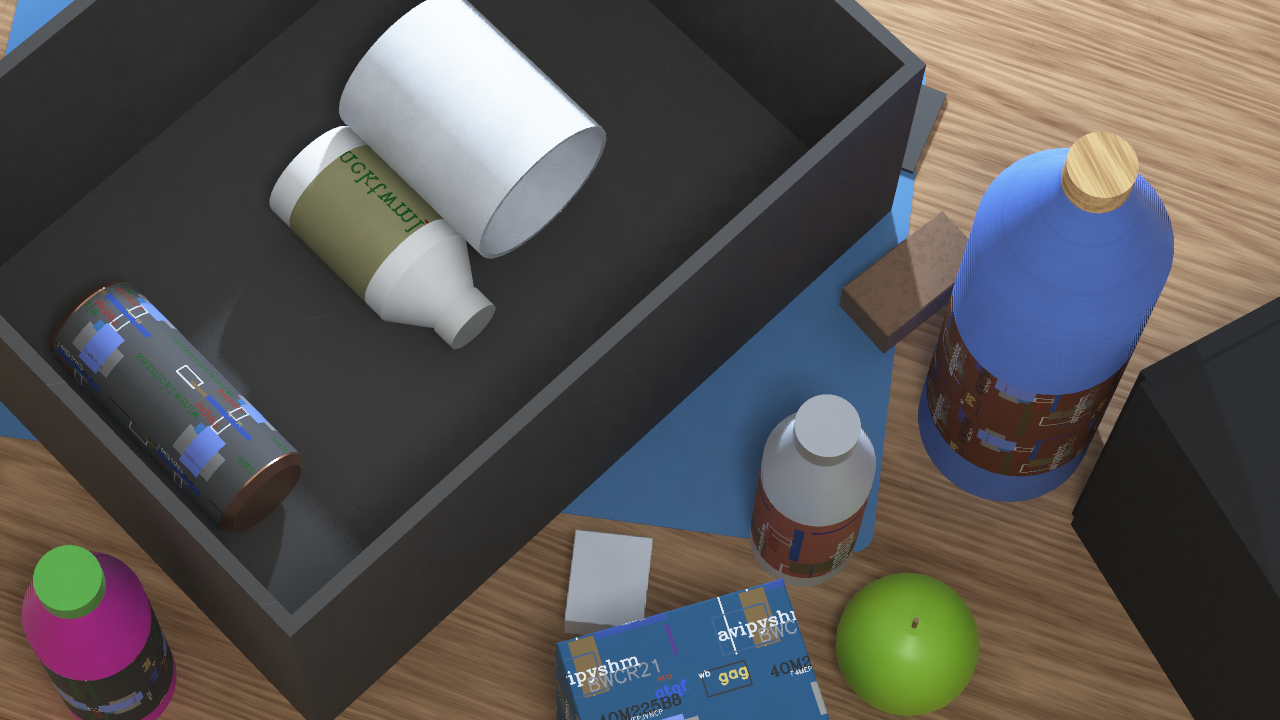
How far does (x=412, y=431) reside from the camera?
1575 mm

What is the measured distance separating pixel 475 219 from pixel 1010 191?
295mm

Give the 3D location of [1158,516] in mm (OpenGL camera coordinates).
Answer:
(238, -72, -1441)

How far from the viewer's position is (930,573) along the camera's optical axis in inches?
61.36

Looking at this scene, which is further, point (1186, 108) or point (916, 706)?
point (1186, 108)

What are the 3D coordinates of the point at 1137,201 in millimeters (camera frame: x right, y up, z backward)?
(211, 67, -1330)

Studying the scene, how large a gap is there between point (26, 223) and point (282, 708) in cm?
28.2

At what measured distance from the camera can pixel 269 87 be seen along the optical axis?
5.386 ft

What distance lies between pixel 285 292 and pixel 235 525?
0.452 feet

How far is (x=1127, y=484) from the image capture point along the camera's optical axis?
57.49 inches

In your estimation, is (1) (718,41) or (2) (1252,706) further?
(1) (718,41)

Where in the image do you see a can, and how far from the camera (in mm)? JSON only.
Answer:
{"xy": [176, 406], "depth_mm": 1521}

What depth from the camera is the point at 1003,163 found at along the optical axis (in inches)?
64.54

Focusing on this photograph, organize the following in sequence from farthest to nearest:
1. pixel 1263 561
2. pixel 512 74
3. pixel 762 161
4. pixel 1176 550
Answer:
pixel 762 161, pixel 512 74, pixel 1176 550, pixel 1263 561

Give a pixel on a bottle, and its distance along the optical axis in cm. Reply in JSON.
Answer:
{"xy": [381, 237], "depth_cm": 155.0}

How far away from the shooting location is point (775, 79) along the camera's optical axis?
5.266ft

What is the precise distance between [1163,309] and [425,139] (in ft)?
1.284

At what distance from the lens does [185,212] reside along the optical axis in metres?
1.615

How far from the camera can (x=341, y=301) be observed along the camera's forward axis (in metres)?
1.600
